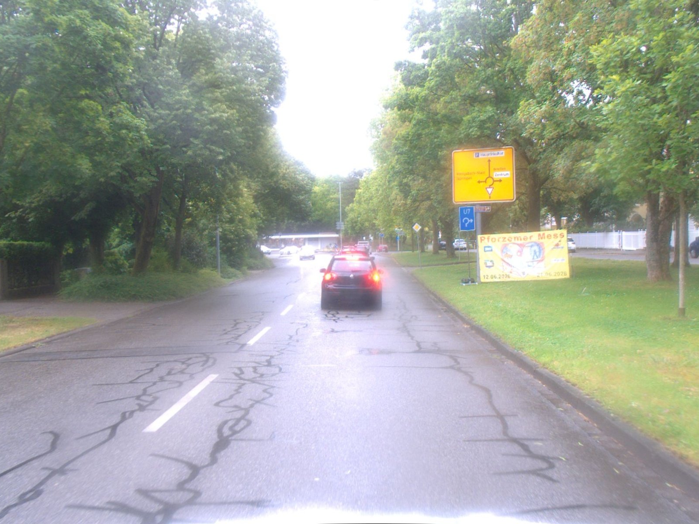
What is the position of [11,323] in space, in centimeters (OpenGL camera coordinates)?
(-808, -141, -1719)

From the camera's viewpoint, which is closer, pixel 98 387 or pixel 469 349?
pixel 98 387

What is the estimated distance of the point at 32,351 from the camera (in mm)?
12597

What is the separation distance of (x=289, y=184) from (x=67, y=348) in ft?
161

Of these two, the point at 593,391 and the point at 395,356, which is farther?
the point at 395,356

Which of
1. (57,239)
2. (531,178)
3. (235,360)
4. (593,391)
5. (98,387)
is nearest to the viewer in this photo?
(593,391)

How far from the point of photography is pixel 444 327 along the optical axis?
15.3 m

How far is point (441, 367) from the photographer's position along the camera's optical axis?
9990 millimetres

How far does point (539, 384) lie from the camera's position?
8.69 meters

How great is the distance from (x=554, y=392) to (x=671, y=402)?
5.65 feet

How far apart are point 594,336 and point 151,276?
21.7 m

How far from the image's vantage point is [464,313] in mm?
17553

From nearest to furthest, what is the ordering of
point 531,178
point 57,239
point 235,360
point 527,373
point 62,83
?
point 527,373 < point 235,360 < point 62,83 < point 57,239 < point 531,178

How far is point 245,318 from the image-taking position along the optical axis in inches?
682

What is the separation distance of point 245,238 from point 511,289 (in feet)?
83.7

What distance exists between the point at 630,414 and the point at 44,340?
11584mm

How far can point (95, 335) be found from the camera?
1490 centimetres

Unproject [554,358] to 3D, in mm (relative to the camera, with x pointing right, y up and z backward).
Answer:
(2768, -1238, -9428)

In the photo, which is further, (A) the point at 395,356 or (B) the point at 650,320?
(B) the point at 650,320

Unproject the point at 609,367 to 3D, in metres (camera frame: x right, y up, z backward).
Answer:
(3.14, -1.22, -8.43)

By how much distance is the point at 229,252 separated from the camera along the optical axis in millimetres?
44228

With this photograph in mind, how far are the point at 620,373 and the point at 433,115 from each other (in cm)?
2906

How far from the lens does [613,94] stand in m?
12.7
